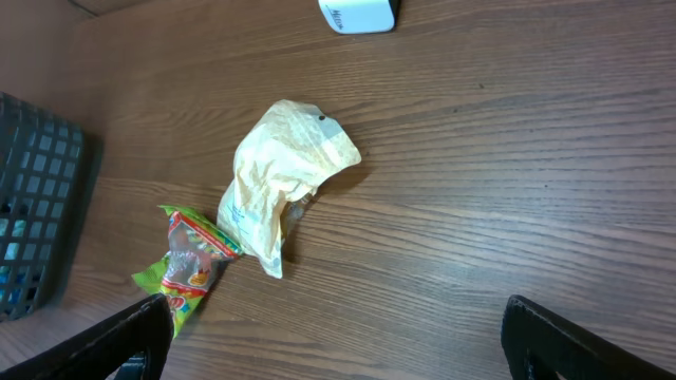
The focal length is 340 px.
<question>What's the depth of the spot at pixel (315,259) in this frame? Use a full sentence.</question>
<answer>In camera coordinates, the spot at pixel (315,259) has a depth of 402 millimetres.</answer>
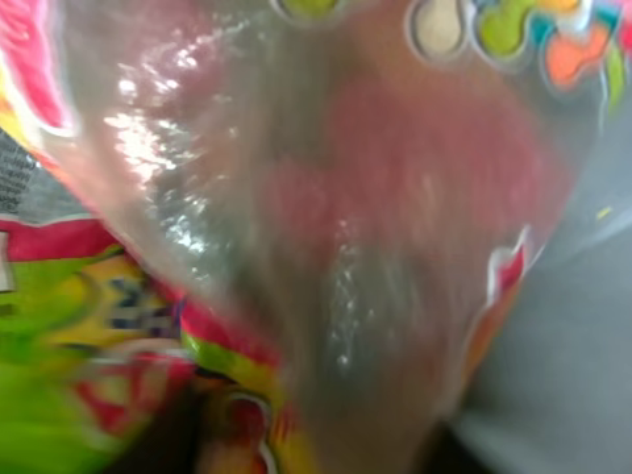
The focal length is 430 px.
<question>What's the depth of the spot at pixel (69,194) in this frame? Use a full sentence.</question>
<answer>In camera coordinates, the spot at pixel (69,194) has a depth of 94 millimetres.</answer>
